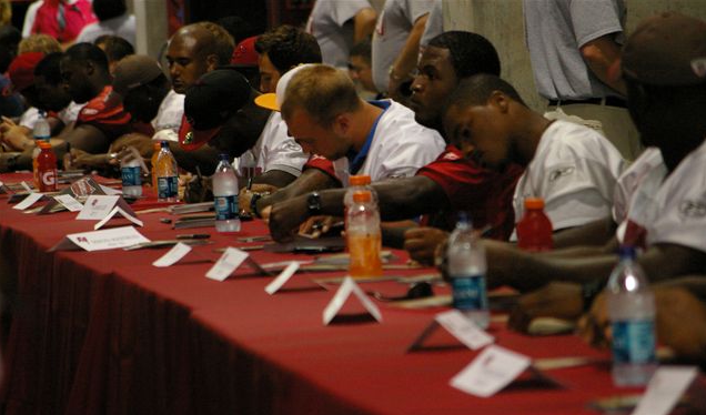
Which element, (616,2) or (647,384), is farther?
(616,2)

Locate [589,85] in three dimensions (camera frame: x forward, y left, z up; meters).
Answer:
(8.18, -0.81, 0.42)

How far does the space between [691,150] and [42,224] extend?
373 cm

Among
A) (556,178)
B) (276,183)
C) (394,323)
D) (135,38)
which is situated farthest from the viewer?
(135,38)

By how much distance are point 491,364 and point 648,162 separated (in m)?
1.64

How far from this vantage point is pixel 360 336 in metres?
4.15

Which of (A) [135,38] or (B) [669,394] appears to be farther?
(A) [135,38]

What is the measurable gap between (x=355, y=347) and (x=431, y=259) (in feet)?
4.35

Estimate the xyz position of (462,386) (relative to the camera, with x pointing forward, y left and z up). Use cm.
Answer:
(341, -16, -26)

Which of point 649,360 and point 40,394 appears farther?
point 40,394

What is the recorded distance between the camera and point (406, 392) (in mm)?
3418

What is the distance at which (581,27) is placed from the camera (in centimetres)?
785

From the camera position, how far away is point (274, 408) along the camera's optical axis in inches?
152

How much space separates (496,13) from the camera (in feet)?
33.7

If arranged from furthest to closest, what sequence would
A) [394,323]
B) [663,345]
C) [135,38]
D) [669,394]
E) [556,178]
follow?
1. [135,38]
2. [556,178]
3. [394,323]
4. [663,345]
5. [669,394]

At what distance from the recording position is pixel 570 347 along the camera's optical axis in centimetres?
377

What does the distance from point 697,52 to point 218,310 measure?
42.6 inches

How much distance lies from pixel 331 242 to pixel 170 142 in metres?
3.72

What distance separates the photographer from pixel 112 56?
1411 cm

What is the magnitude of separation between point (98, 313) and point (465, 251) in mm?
1815

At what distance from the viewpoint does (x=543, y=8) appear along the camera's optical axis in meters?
8.32

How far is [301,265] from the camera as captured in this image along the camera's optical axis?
561 cm

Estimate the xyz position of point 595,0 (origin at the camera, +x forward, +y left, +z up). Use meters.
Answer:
(7.81, -0.79, 0.68)
